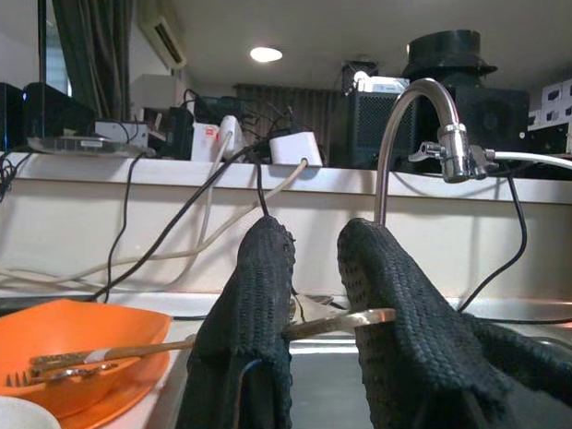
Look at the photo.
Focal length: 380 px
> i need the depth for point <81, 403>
Point <81, 403> sits about 11.6 inches away.
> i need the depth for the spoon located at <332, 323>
The spoon located at <332, 323> sits about 2.6 inches away.
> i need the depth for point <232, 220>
Point <232, 220> sits about 20.3 inches away.
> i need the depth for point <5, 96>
Point <5, 96> sits about 22.8 inches away.
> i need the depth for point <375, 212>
Point <375, 212> sits about 21.4 inches away.
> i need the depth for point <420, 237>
Point <420, 237> sits about 23.1 inches away.
